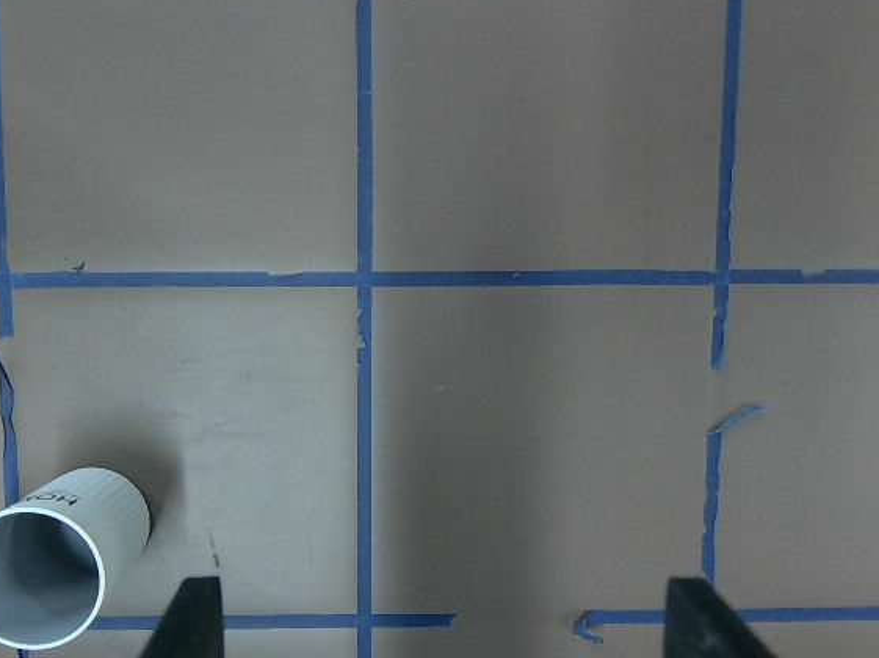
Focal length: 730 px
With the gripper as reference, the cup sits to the left.
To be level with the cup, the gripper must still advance 0.280 metres.
